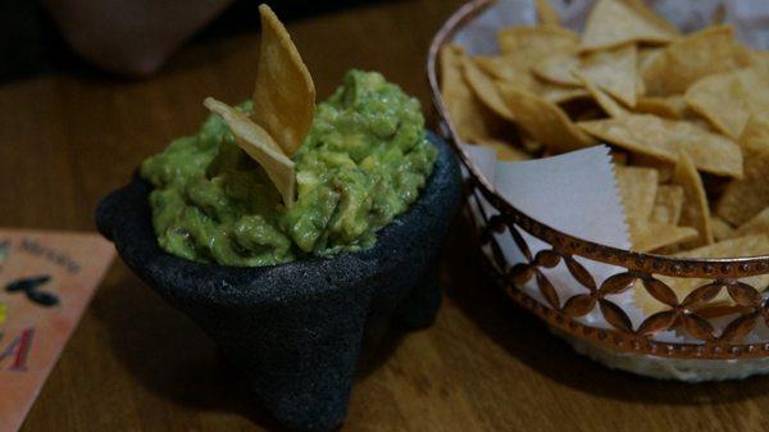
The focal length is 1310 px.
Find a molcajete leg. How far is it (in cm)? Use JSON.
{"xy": [421, 303], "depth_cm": 54.2}
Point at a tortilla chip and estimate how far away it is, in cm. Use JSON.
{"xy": [669, 141], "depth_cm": 54.4}
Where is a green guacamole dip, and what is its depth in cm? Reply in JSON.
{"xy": [331, 181], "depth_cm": 45.7}
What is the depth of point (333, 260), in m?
0.46
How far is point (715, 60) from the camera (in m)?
0.58
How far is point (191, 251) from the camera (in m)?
0.47
